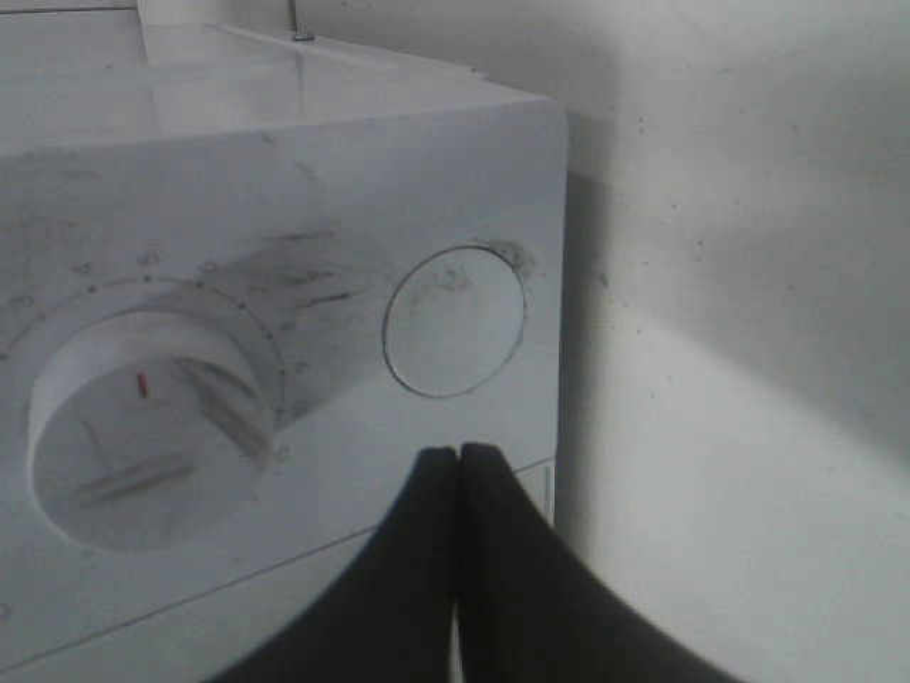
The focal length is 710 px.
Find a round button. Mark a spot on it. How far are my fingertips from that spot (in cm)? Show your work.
Where the fingertips would meet: pixel (456, 499), depth ≈ 12.0 cm
Round button: pixel (455, 322), depth ≈ 15.5 cm
Ahead = object depth − fingertip depth = 15.5 − 12.0 = 3.5 cm
Right of the fingertips ≈ 0.0 cm
Down from the fingertips ≈ -3.0 cm
Distance = √(ahead² + right² + down²) = √(3.5² + 0.0² + (-3.0)²) = 4.6 cm
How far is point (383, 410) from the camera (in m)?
0.154
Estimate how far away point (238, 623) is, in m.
0.154
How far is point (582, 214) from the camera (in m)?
0.185
